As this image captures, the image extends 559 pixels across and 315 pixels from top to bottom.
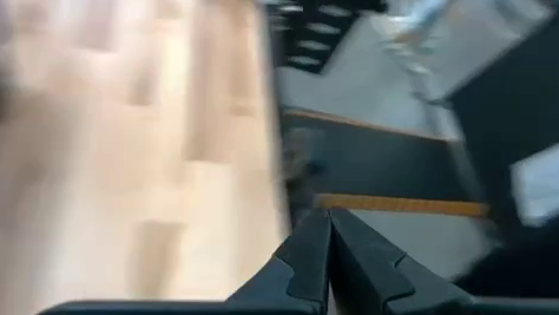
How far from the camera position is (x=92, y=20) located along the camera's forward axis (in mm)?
430

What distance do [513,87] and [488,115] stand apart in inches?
7.23

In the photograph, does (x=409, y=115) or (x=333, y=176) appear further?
(x=409, y=115)

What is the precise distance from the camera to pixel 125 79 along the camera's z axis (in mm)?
401

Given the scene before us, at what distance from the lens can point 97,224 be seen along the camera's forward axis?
0.31 m

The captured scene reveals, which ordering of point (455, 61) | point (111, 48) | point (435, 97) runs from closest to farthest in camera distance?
point (111, 48) < point (435, 97) < point (455, 61)

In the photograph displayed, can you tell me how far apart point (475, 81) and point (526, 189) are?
2.641 ft

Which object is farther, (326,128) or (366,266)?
(326,128)

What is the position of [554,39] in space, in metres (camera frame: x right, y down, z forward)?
(1.345, -0.575, 1.788)

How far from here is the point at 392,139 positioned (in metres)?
1.96

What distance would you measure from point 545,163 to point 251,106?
1686 millimetres

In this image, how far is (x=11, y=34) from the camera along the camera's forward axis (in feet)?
1.23

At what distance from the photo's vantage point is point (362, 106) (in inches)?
80.81

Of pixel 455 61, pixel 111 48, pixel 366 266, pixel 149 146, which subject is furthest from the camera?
pixel 455 61

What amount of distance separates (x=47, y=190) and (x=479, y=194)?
2.05m

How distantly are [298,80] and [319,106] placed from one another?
0.18 metres

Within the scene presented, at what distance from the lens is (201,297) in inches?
12.08

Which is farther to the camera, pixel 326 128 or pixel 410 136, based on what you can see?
pixel 410 136

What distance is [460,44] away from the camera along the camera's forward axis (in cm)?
313.5

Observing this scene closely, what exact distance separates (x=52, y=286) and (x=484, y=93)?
2.33 meters

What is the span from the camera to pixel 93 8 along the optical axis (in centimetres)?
44.1

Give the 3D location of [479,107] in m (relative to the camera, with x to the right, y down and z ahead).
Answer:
(1.143, -0.283, 2.123)

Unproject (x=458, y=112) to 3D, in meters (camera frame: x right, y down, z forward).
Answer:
(1.091, -0.273, 2.274)
